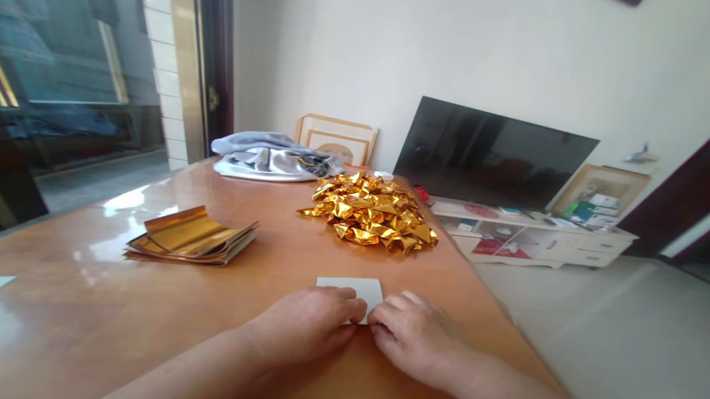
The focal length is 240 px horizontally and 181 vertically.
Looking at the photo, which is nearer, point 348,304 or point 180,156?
point 348,304

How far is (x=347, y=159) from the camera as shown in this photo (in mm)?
1637

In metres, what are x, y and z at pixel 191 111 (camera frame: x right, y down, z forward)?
(-0.782, -0.565, 1.308)

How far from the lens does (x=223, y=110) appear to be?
1319 mm

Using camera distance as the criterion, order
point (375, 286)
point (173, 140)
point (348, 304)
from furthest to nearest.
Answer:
1. point (173, 140)
2. point (375, 286)
3. point (348, 304)

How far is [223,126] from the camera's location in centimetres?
136.7

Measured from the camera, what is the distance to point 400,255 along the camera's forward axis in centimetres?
53.6

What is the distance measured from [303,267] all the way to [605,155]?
2.610 metres

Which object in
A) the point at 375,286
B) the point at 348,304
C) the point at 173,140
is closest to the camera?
the point at 348,304

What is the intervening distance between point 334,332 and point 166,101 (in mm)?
1613

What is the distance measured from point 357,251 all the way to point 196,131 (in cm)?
130.1

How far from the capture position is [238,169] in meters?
0.862

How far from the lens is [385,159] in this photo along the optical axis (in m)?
1.574

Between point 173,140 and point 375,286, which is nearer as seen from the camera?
point 375,286

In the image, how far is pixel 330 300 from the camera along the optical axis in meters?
0.273

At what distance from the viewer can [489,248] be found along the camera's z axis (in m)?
1.915

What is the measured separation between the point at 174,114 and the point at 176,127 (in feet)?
0.265

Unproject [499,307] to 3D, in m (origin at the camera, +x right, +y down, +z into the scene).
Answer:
(0.257, 0.253, 0.400)

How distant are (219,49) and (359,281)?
1.390 meters

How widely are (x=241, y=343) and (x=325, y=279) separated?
0.624 feet

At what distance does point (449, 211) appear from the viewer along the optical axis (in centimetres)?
151.6

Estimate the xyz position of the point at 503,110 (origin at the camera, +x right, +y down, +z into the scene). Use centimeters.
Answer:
(93.4, -73.6, 145.7)
